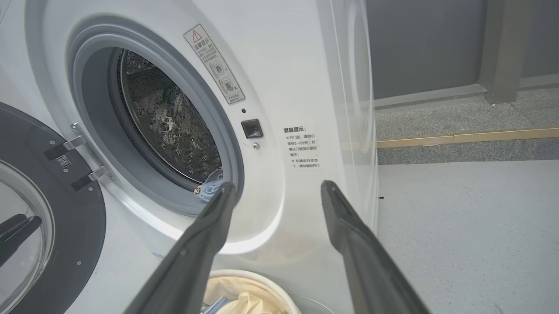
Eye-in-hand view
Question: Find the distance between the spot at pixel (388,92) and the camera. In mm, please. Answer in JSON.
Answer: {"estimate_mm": 1050}

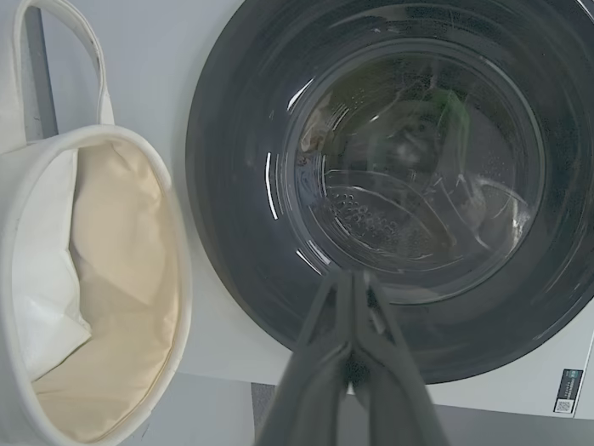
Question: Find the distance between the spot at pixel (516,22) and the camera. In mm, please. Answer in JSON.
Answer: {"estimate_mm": 380}

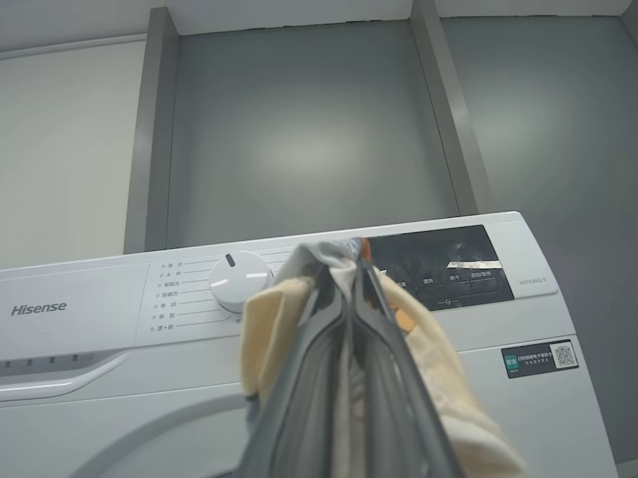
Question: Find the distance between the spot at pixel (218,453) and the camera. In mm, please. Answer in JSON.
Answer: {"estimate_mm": 269}

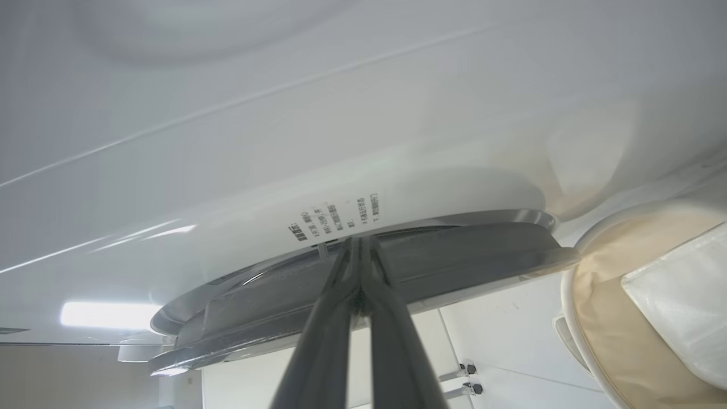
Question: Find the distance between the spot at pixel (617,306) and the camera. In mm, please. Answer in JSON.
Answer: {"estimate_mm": 378}

